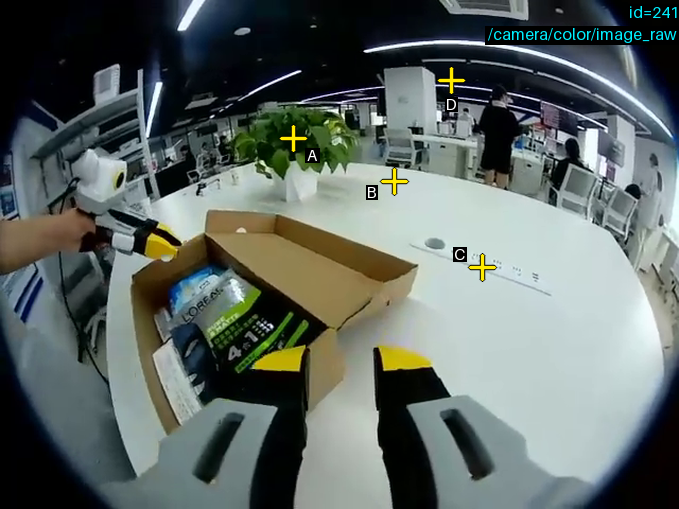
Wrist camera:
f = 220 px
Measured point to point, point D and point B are 618.9 centimetres apart.
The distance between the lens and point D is 415.4 centimetres.
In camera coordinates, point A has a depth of 53.5 centimetres.
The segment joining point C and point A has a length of 53.6 centimetres.
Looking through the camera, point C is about 32.8 centimetres away.
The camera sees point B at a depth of 77.8 centimetres.
